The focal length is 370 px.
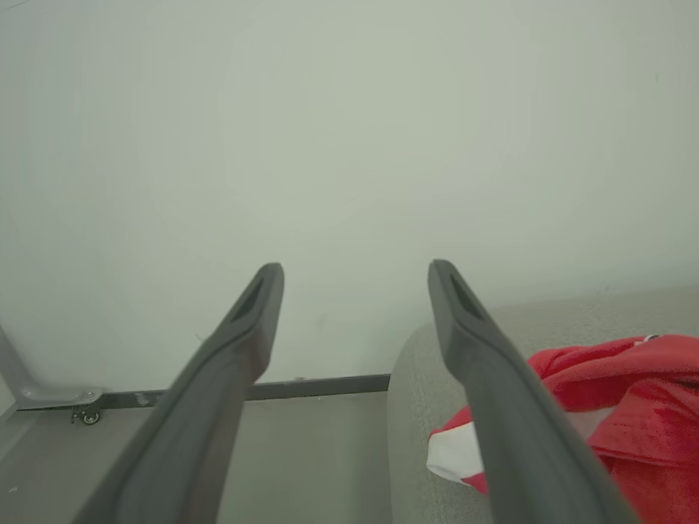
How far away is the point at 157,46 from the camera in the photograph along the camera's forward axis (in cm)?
56.7

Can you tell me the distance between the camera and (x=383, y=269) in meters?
0.740

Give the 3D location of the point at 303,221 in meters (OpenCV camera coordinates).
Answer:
(-0.088, -0.078, 0.699)

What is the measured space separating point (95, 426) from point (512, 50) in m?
1.177

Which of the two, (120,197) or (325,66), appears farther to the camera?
(120,197)

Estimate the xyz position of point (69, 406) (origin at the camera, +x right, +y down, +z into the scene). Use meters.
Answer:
(-0.735, 0.382, 0.916)

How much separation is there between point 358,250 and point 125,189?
1.525 ft

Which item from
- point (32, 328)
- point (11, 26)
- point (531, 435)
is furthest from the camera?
point (32, 328)

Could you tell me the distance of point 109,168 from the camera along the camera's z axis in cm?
66.5

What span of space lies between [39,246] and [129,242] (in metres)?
0.209

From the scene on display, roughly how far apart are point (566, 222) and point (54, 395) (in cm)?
121.3

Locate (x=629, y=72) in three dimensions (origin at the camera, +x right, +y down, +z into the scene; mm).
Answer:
(432, -293, 560)

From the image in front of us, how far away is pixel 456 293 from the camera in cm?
10.0

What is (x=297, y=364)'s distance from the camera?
84.9 centimetres

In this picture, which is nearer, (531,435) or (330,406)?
(531,435)

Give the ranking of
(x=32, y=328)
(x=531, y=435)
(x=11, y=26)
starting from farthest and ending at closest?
(x=32, y=328), (x=11, y=26), (x=531, y=435)

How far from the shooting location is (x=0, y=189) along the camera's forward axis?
0.688 m

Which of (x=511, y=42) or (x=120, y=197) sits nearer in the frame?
(x=511, y=42)

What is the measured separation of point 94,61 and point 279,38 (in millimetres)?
318

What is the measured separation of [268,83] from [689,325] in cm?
65.0

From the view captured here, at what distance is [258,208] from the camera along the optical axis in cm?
69.0

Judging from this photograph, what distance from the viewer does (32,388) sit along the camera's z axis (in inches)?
33.83

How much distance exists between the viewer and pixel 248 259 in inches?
29.01
